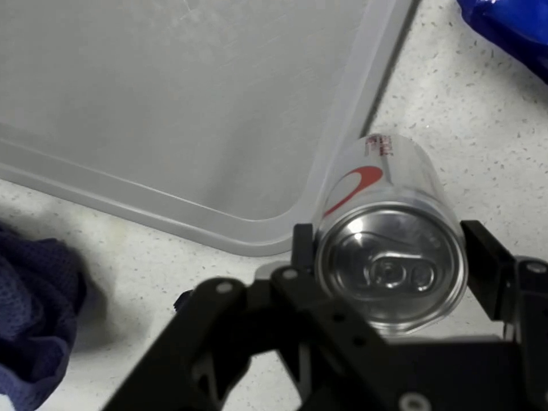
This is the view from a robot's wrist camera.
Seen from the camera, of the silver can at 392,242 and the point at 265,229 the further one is the point at 265,229.
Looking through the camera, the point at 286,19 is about 0.236 meters away.
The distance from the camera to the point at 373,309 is 0.155 meters.
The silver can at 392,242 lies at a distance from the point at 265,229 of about 0.151 meters.
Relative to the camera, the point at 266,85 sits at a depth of 0.254 meters.
